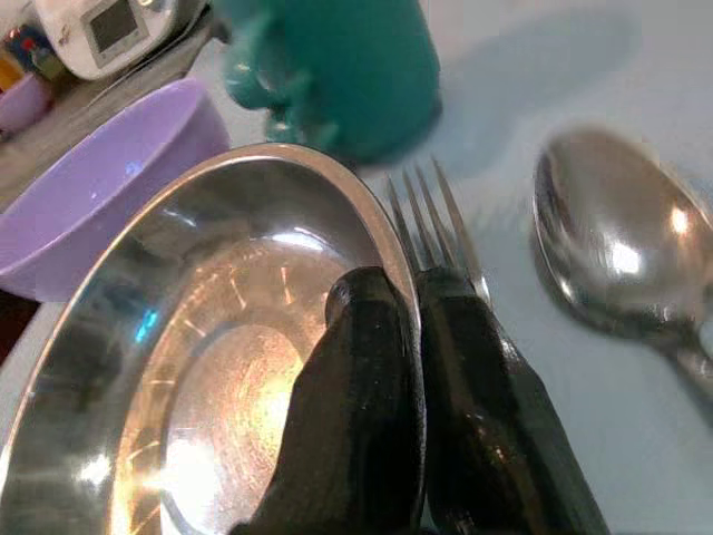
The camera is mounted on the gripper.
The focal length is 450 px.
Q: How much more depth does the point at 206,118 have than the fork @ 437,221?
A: 3.4 centimeters
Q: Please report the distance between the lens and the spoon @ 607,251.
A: 11.0 centimeters
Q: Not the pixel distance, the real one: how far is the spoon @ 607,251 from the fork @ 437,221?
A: 6.6 centimeters
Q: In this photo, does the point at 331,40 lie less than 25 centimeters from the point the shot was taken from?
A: yes
